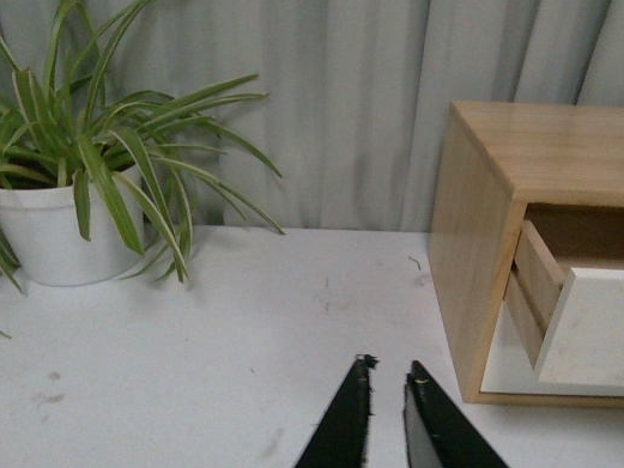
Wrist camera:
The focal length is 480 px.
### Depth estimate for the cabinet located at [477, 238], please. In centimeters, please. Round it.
around 40 cm

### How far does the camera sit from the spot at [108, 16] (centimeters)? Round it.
around 56 cm

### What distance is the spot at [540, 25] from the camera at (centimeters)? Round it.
around 53 cm

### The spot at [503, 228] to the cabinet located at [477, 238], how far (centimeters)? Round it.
around 6 cm

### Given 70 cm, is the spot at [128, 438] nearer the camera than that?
yes

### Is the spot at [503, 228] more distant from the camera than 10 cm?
yes

